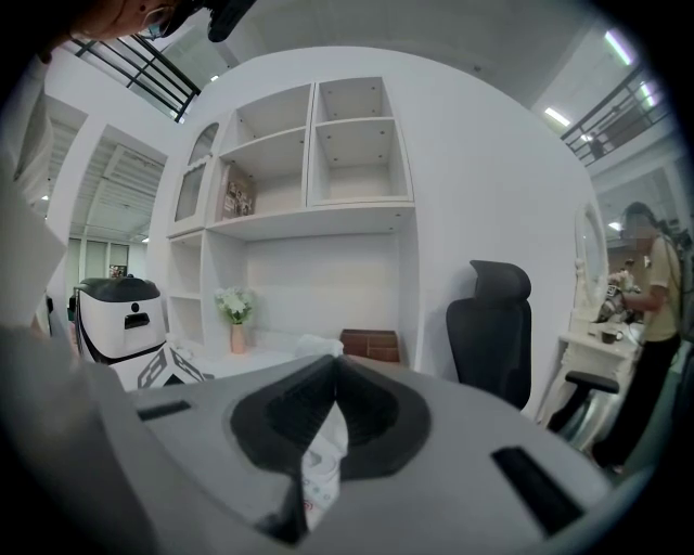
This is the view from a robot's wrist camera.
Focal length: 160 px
Query: What distance separates the surface at (322,289) from the camera, in inches? Leave out the unit.
Result: 25.6
Query: What's the depth of the surface at (249,382) in this frame, in inches? Leave out the unit.
Result: 2.4
Query: How far is the surface at (473,294) from where the picture was taken, in inches? Leave out the unit.
Result: 21.8
Query: Compute the norm of the vector from the surface at (387,284) to the surface at (249,382). Measure in inches. Leave out the unit.
Result: 23.3
